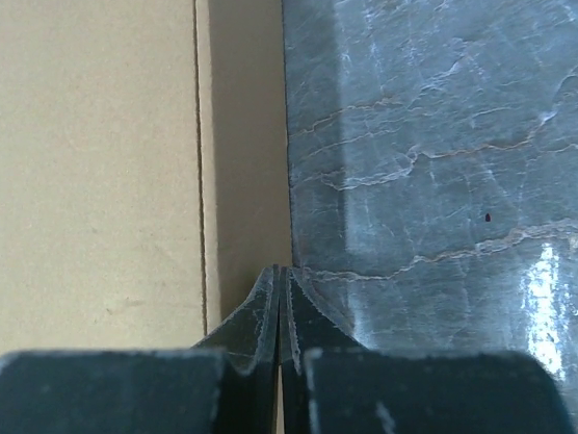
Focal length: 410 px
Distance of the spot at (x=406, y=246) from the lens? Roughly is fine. The spot at (x=406, y=246) is at a depth of 165 mm.
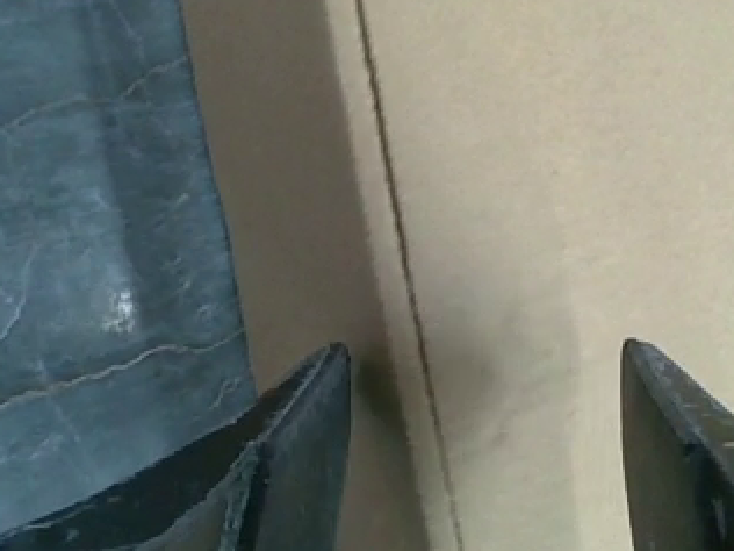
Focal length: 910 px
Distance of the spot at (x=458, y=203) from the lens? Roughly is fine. The spot at (x=458, y=203) is at a depth of 152 mm.
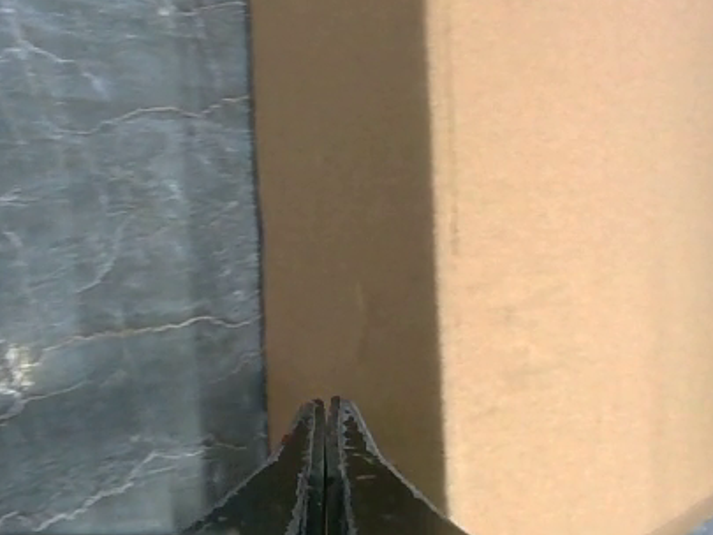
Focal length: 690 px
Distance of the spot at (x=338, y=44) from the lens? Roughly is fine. The spot at (x=338, y=44) is at a depth of 160 mm.
